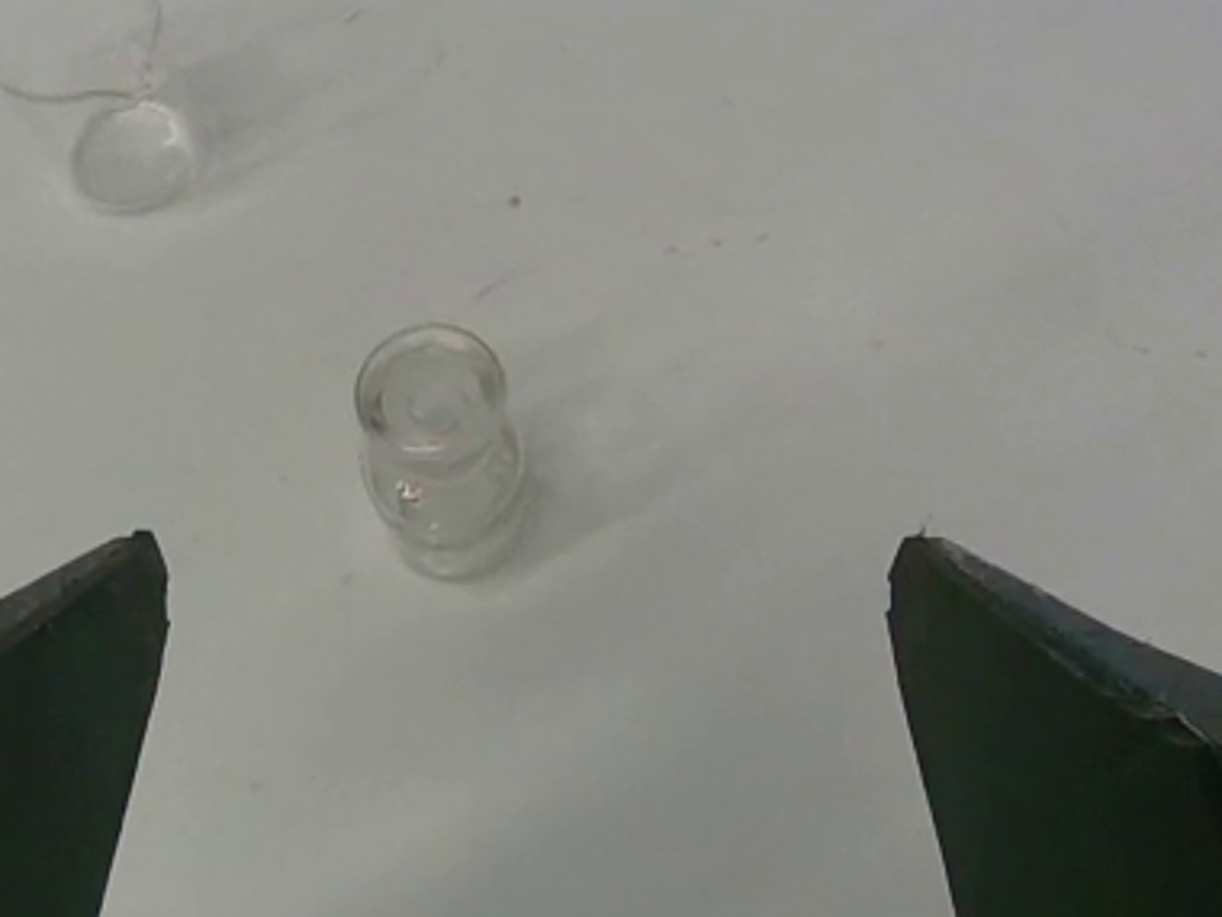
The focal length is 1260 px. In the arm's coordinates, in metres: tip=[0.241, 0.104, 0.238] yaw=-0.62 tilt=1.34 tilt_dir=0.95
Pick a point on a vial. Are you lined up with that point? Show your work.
Vial: at (445, 471)
Where the gripper would land if lowered vertically: (526, 835)
Gap right in the image ≈ -0.021 m
Gap up in the image ≈ 0.079 m
Image right, in the arm's axes = (cos(yaw), sin(yaw)) = (cos(-0.62), sin(-0.62)) = (0.814, -0.581)
Image up, in the arm's axes = (-sin(yaw), cos(yaw)) = (0.581, 0.814)
Move = gap right · image right + gap up · image up = -0.021 · (0.814, -0.581) + 0.079 · (0.581, 0.814) = (0.029, 0.077) m
Goal = tip + move = (0.241, 0.104) + (0.029, 0.077) = (0.270, 0.181) m
Distance to move = √(0.029² + 0.077²) = 0.082 m
Lined up (within 0.02 m)? 0.082 ≥ 0.02, so no
